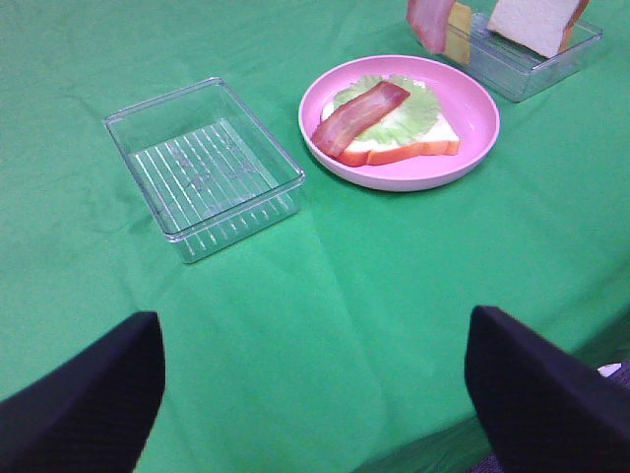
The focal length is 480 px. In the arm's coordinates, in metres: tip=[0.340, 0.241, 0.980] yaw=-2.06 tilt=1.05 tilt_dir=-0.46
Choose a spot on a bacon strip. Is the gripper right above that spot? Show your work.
Bacon strip: at (368, 107)
Going straight down, the gripper lands: below the image
Gap right in the image: about 0.055 m
Gap up in the image: about 0.368 m
Image right, in the arm's axes = (cos(yaw), sin(yaw)) = (cos(-2.06), sin(-2.06)) = (-0.470, -0.883)
Image up, in the arm's axes = (-sin(yaw), cos(yaw)) = (0.883, -0.470)
Move = gap right * image right + gap up * image up = 0.055 * (-0.470, -0.883) + 0.368 * (0.883, -0.470) = (0.299, -0.222) m
Goal = tip + move = (0.340, 0.241) + (0.299, -0.222) = (0.639, 0.019) m
Distance to move = sqrt(0.299^2 + (-0.222)^2) = 0.372 m
Lined up (within 0.02 m)? 0.372 >= 0.02, so no
